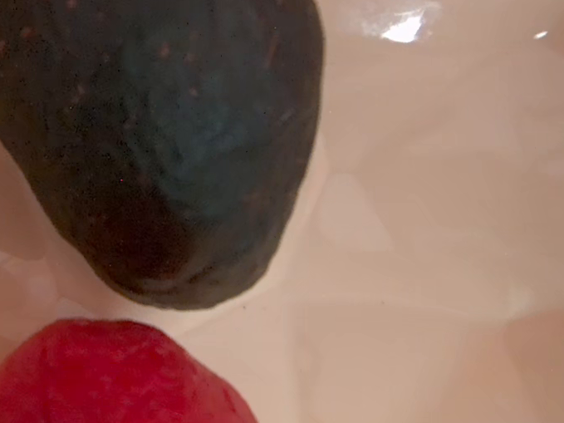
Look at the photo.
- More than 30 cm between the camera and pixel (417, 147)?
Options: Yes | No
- No
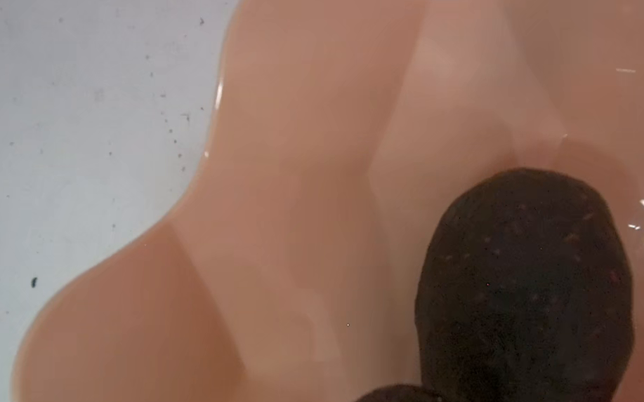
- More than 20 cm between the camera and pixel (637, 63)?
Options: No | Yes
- No
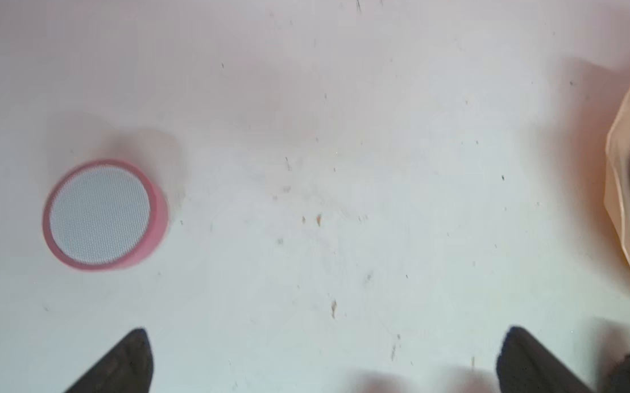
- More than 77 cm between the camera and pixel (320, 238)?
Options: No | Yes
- No
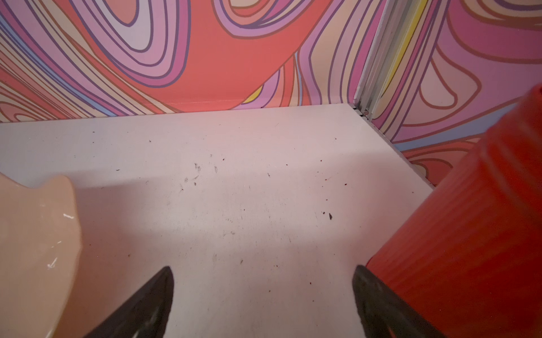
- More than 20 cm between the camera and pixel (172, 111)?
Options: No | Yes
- Yes
